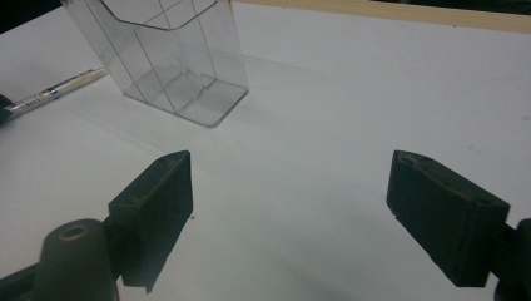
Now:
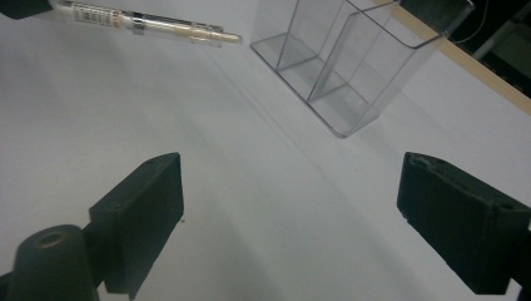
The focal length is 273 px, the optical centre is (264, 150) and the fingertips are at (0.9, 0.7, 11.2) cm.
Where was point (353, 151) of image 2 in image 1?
[227, 133]
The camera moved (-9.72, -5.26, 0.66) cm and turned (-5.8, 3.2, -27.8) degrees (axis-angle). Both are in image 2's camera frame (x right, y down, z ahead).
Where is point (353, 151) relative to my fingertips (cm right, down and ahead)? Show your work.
Match in image 1: (227, 133)
Lens distortion: small
With the camera's turn undone = (227, 133) rotated by (5.8, -3.2, 27.8) degrees = (230, 86)
Shift in x = 230 - 353 = -123 px
Pixels from centre = 230 - 264 = -34 px
Depth = (focal length * move right - pixels from centre * move ahead) / shift = (273 * (-9.72) - (-34) * 0.66) / (-123) = (-2653.56 - (-22.44)) / (-123) = -2631.12 / (-123) = 21.4 cm
Right of the camera = (x - centre x) * depth / focal length = (353 - 264) * 21.4 / 273 = 7.0 cm
Down from the camera = (y - centre y) * depth / focal length = (151 - 150) * 21.4 / 273 = 0.1 cm
Offset = (right, down, depth) - fingertips = (7.0, 0.1, 21.4) - (0.9, 0.7, 11.2) = (6.1, -0.6, 10.2) cm
If I closed now, would that point be between the fingertips? no
